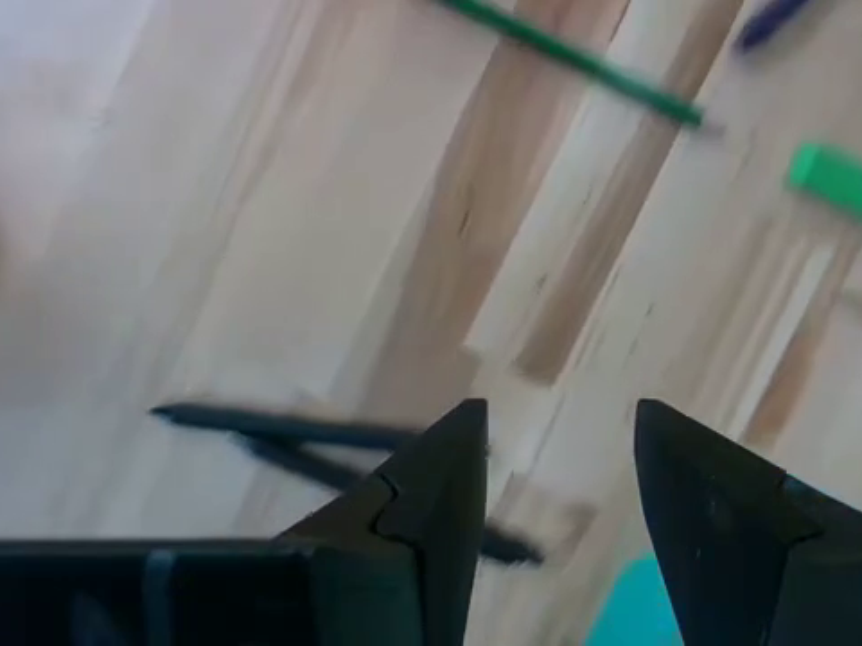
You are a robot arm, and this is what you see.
<question>If the long green stick at pixel (527, 29) were pushed directly away from the blue pen at pixel (751, 36), would it move to the left or right in the image?</question>
<answer>Left</answer>
<question>If a cloth were dragged sideways across the view toward the left, which would be the final one it met, the long green stick at pixel (527, 29) or the blue pen at pixel (751, 36)?</question>
<answer>The long green stick</answer>
